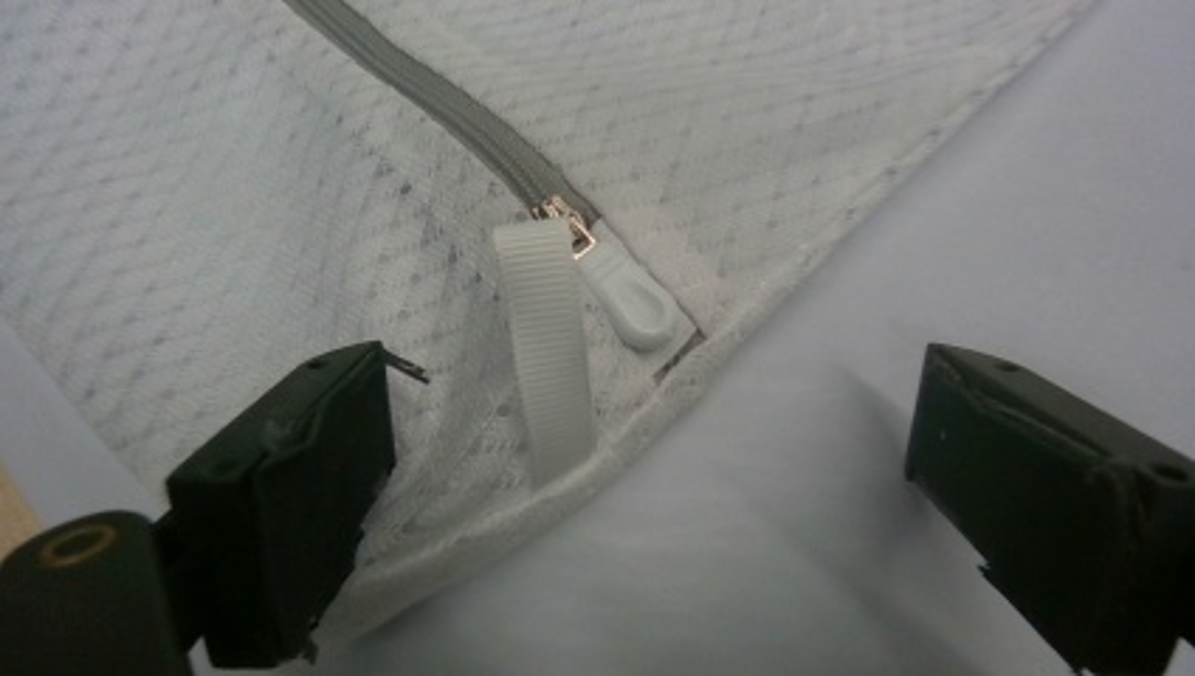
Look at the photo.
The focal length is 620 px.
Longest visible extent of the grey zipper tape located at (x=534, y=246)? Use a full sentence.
The object referred to as the grey zipper tape located at (x=534, y=246) is roughly 42mm long.
